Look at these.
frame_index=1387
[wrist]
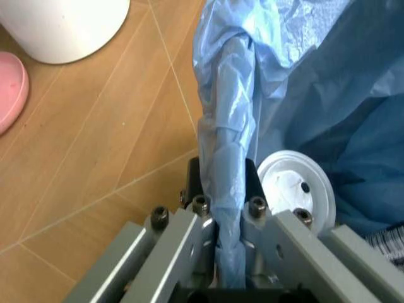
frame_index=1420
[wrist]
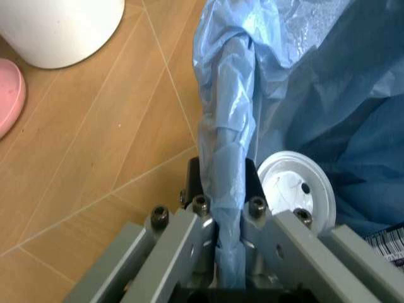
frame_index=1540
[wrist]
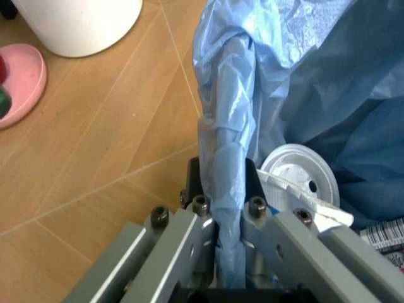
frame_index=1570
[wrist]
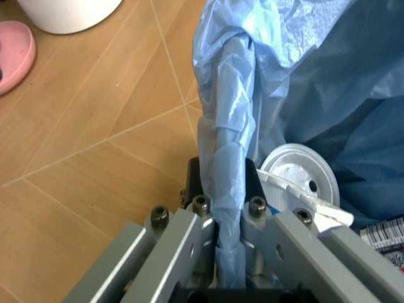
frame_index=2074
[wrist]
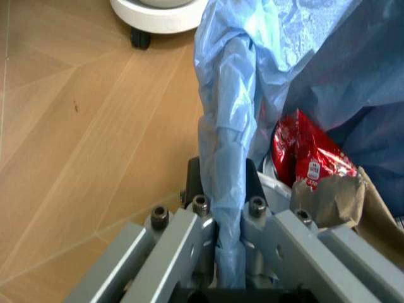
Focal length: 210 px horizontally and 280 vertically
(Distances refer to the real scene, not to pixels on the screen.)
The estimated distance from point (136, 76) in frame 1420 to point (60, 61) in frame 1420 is 20.6 centimeters.
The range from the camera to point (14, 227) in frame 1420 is 42.2 centimeters.
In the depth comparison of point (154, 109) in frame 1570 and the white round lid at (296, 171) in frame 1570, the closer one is the white round lid at (296, 171) in frame 1570.
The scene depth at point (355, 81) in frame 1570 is 18.9 centimeters.
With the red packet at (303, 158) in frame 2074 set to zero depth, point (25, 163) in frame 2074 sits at 28.4 centimeters.
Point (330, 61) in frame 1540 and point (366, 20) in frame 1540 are 3.3 centimeters apart.
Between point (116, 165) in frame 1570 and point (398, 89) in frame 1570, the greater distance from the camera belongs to point (116, 165) in frame 1570.
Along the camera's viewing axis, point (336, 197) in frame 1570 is 21.3 centimeters out.
